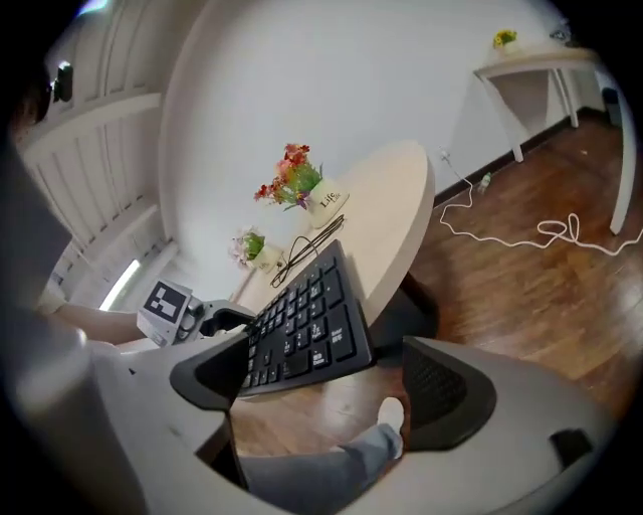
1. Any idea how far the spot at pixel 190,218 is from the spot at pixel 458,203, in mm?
3304
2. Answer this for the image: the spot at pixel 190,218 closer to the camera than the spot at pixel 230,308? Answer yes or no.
no
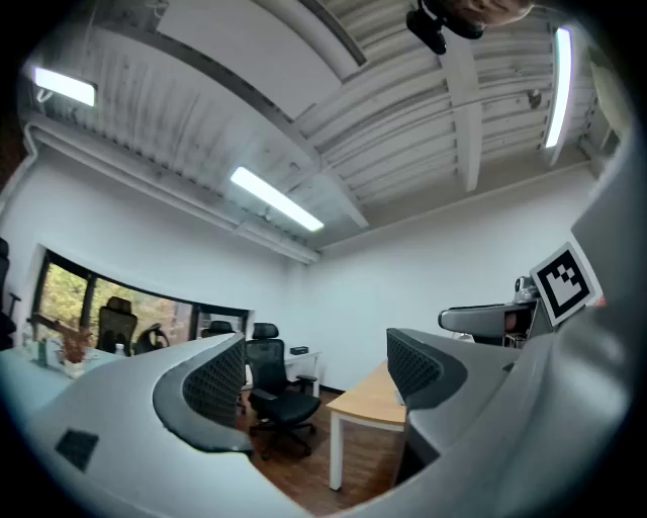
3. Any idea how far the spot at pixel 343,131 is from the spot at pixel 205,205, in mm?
1657
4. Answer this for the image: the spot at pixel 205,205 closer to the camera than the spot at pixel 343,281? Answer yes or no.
yes
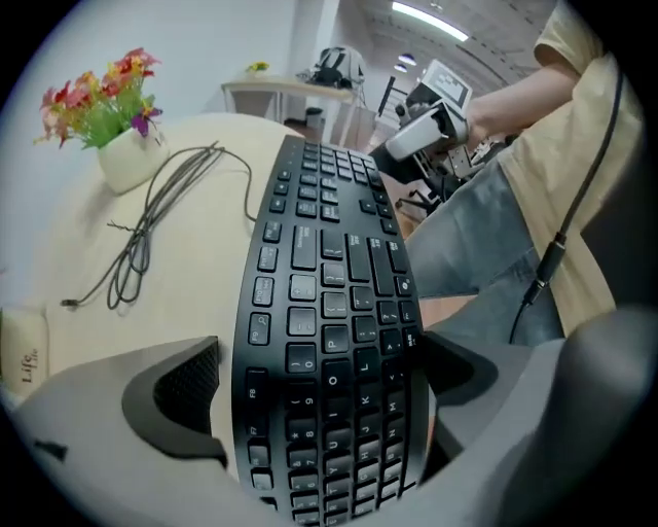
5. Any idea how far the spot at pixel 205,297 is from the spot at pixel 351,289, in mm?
111
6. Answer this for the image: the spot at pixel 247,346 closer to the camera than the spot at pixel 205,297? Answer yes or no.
yes
